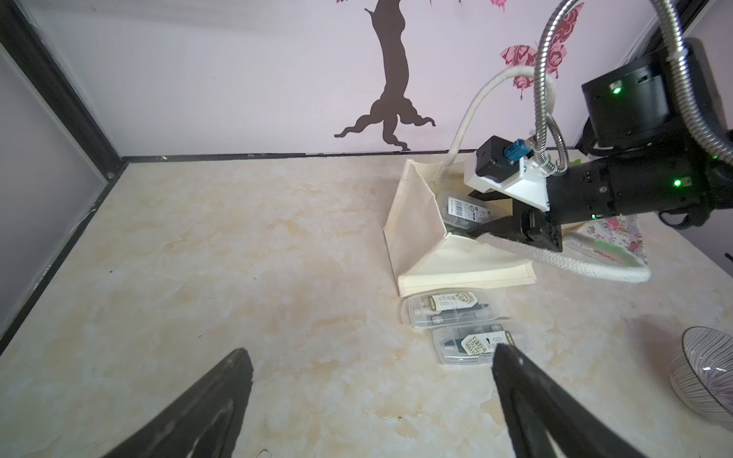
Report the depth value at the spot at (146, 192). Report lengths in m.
0.454
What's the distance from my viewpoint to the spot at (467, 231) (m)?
0.353
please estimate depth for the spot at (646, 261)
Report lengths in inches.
17.7
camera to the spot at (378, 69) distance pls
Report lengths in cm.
53.1
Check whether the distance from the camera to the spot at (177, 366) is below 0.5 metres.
Yes.
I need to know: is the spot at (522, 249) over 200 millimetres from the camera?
Yes.
